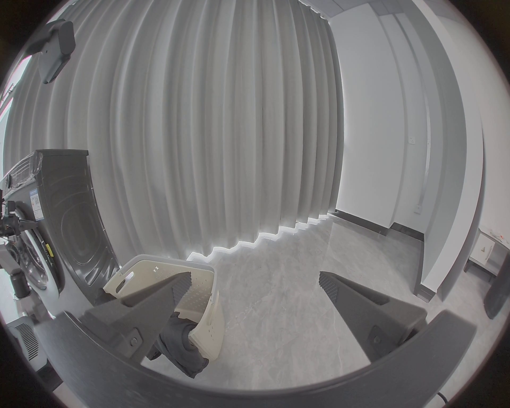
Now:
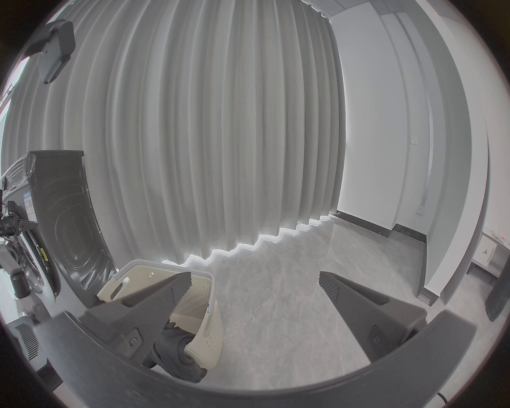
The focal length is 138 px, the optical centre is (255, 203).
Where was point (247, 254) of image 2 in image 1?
[247, 251]
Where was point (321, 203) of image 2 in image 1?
[319, 202]
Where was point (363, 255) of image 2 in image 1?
[361, 252]
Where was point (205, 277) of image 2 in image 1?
[208, 270]
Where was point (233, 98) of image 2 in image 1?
[234, 100]
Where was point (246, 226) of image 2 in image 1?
[246, 224]
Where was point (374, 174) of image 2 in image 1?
[372, 174]
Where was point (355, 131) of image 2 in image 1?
[353, 131]
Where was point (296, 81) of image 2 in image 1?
[295, 83]
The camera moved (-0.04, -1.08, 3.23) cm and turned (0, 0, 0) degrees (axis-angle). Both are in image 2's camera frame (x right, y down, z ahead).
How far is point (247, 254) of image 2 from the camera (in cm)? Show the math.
Same point in image 1: (247, 251)
Lens distortion: small
With the camera's turn undone = (247, 251) rotated by (0, 0, 0) degrees = (247, 251)
Disparity in y = 251 − 254 = -3 px, too small to triangulate
Depth by eye ≈ 102.4 cm
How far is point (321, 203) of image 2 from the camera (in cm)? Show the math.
Same point in image 1: (319, 202)
Lens distortion: small
With the camera's turn undone = (319, 202) rotated by (0, 0, 0) degrees = (319, 202)
Disparity in x = 319 − 321 = -2 px, too small to triangulate
Depth by eye ≈ 142.5 cm
